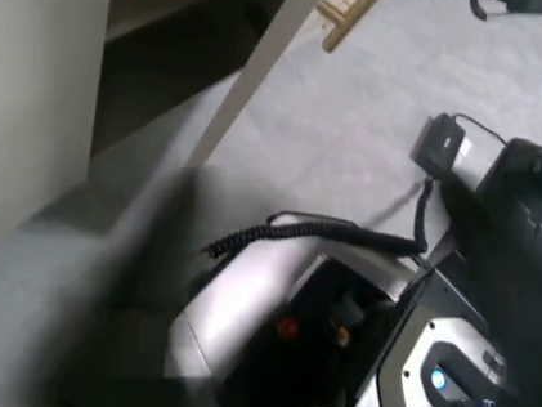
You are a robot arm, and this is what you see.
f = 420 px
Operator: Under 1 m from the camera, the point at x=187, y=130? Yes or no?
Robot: Yes
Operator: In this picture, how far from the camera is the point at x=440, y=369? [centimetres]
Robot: That's 42 cm.
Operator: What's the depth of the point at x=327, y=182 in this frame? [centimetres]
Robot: 99 cm from the camera.
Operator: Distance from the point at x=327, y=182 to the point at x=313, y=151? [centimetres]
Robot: They're about 8 cm apart.
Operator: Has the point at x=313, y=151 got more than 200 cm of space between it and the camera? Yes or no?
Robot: No
